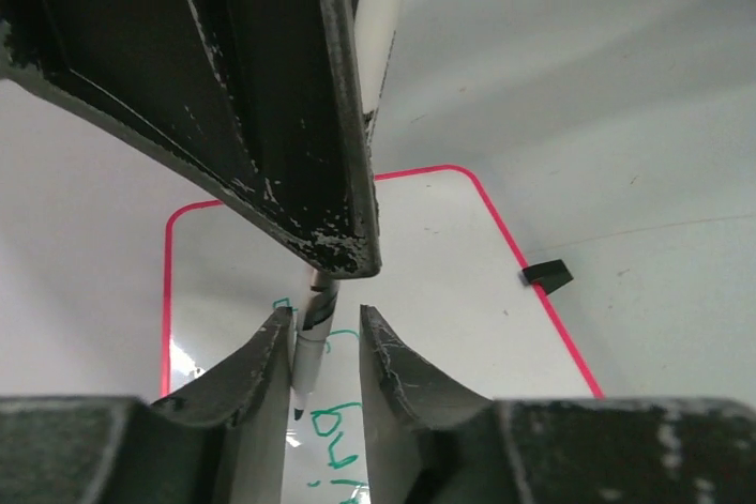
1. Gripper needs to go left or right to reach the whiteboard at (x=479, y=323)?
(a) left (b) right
b
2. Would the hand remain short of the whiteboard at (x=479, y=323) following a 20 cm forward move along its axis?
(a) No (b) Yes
a
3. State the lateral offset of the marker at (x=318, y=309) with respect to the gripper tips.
left 0.2 cm
